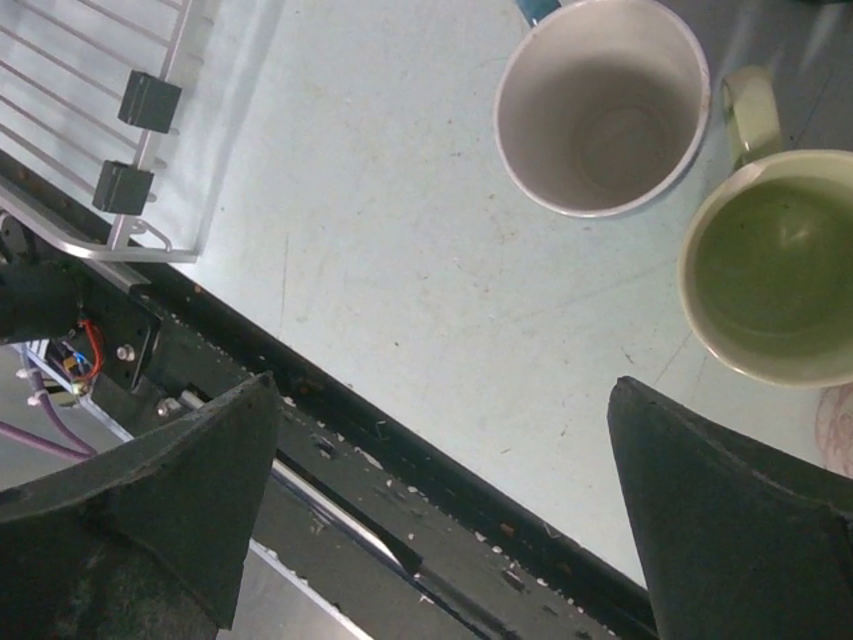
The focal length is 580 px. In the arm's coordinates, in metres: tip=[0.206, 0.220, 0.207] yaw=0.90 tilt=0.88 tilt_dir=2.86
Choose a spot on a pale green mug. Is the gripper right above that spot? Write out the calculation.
Pale green mug: at (815, 254)
Where the gripper would land: (585, 319)
Offset right in the picture: about 0.111 m
Offset up in the picture: about 0.037 m
Picture right, in the arm's axes = (cos(yaw), sin(yaw)) = (cos(0.90), sin(0.90)) = (0.622, 0.783)
Picture up, in the arm's axes = (-sin(yaw), cos(yaw)) = (-0.783, 0.622)
Move = offset right * picture right + offset up * picture up = 0.111 * (0.622, 0.783) + 0.037 * (-0.783, 0.622) = (0.040, 0.110) m
Target = tip + move = (0.206, 0.220) + (0.040, 0.110) = (0.246, 0.330) m
Distance to move = sqrt(0.040^2 + 0.110^2) = 0.117 m
Lined up (within 0.02 m)? 0.117 >= 0.02, so no
